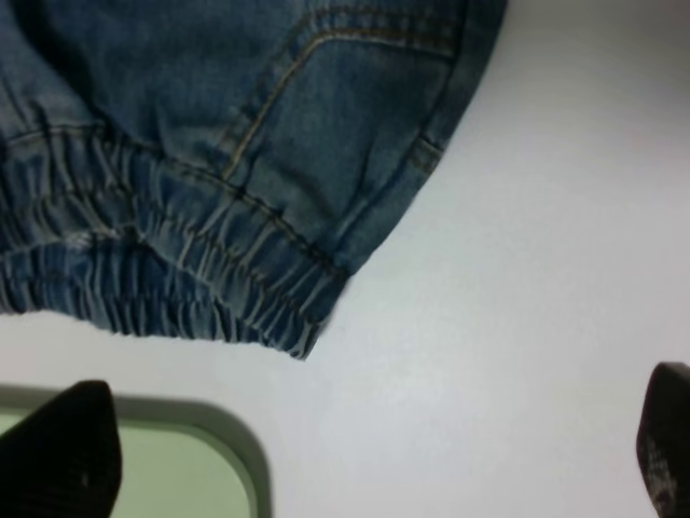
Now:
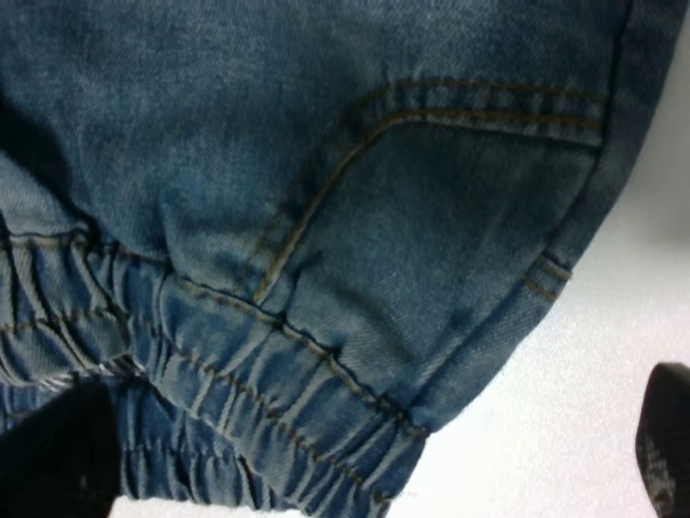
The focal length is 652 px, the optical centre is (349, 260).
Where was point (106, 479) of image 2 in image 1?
on the gripper
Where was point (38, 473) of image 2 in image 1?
on the gripper
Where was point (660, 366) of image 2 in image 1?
on the gripper
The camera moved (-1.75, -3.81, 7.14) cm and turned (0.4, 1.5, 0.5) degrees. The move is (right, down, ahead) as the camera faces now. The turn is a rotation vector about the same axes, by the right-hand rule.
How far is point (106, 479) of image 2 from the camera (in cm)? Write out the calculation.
In image 1: it moves with the camera, so can't triangulate
Depth by eye ≈ 11.9 cm
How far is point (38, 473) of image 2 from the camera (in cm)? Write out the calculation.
In image 1: it moves with the camera, so can't triangulate
Depth by eye ≈ 9.5 cm
